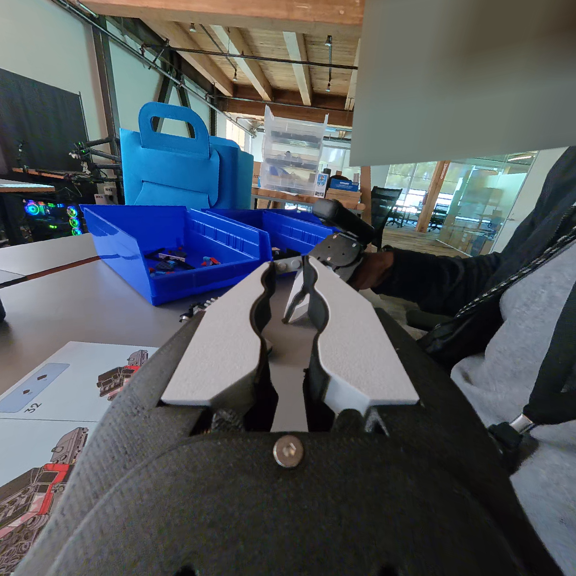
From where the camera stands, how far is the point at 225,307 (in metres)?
0.10

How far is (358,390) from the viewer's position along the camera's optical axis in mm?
66

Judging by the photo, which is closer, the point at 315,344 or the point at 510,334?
the point at 315,344

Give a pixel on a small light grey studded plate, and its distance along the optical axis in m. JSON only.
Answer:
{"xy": [288, 265], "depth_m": 0.139}

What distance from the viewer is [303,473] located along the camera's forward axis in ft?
0.15

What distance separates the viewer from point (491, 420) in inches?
9.33

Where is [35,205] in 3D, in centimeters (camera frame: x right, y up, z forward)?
(-269.1, 87.9, 257.9)

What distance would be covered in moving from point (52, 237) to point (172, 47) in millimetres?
4318

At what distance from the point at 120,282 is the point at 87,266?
0.329 feet

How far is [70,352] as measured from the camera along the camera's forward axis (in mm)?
255

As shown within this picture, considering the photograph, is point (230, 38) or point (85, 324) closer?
point (85, 324)

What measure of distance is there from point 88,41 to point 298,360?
594.8 centimetres

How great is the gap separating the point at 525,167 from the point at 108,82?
7.07 m

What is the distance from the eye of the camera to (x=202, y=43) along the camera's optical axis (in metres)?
5.00

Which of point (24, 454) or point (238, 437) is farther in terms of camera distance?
point (24, 454)

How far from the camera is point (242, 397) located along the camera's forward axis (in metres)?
0.07

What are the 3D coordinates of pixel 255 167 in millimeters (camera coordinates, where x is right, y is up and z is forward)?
(-350, 1293, 2600)

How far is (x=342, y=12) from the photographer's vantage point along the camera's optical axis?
2809 mm
